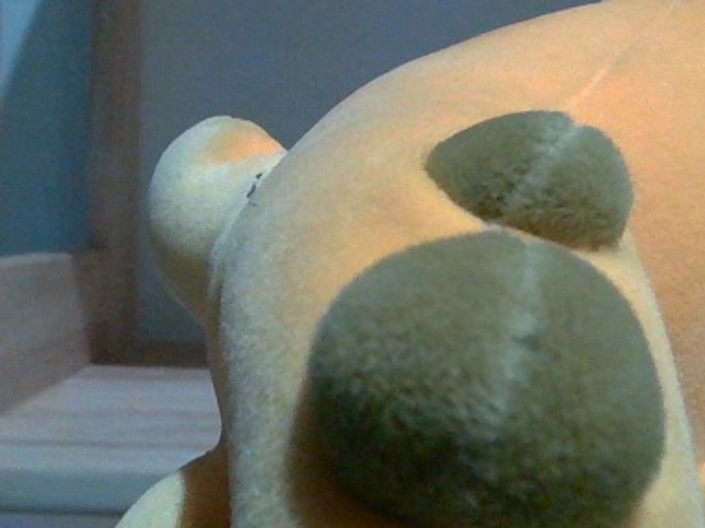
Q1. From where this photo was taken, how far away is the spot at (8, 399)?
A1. 14.0 in

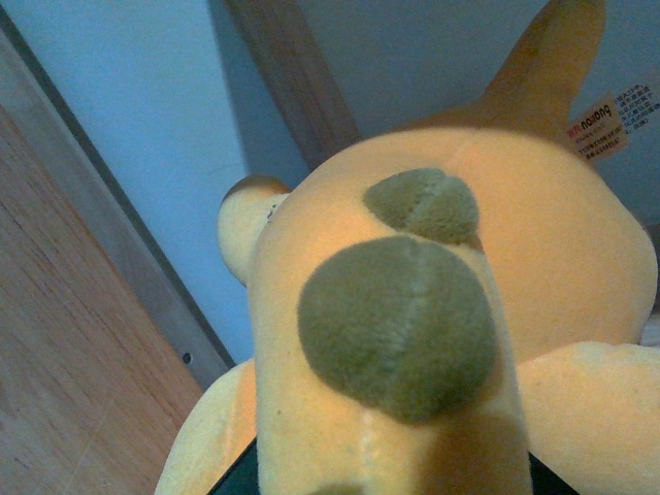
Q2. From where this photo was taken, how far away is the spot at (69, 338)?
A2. 4.4 in

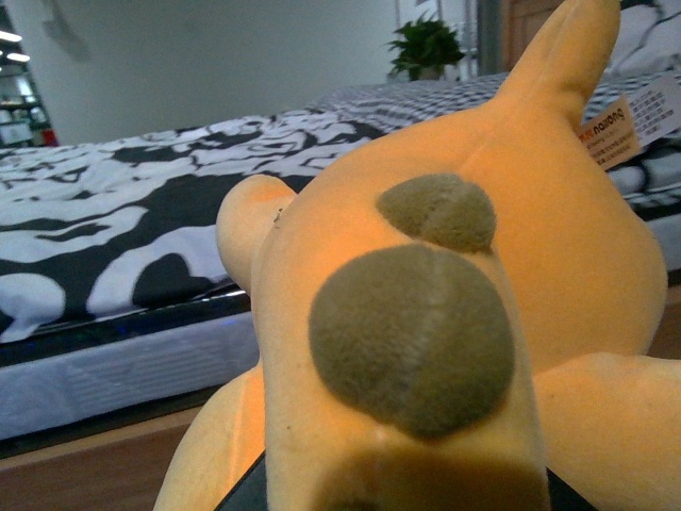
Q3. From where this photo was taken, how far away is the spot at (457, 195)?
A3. 2.6 in

